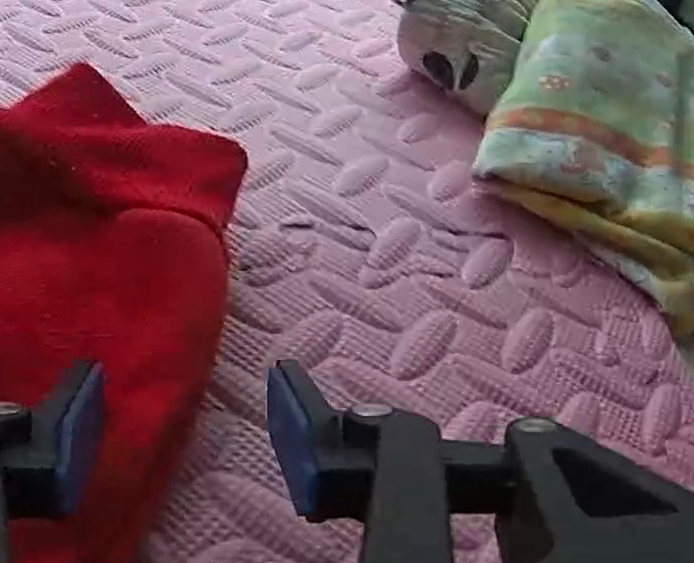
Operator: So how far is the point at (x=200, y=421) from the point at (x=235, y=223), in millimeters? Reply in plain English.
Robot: Straight-line distance, the point at (x=200, y=421) to the point at (x=235, y=223): 93 mm.
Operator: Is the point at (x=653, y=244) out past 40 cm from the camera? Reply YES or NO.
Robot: NO
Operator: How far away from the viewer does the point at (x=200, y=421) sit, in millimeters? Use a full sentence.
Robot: The point at (x=200, y=421) sits 164 mm from the camera.
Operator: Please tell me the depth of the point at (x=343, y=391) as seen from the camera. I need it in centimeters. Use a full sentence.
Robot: The point at (x=343, y=391) lies at roughly 20.2 cm from the camera.
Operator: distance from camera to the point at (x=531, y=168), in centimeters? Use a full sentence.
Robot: The range from the camera to the point at (x=531, y=168) is 27.8 cm.
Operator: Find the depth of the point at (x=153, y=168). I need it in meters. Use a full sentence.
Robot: The distance from the camera to the point at (x=153, y=168) is 0.189 m.
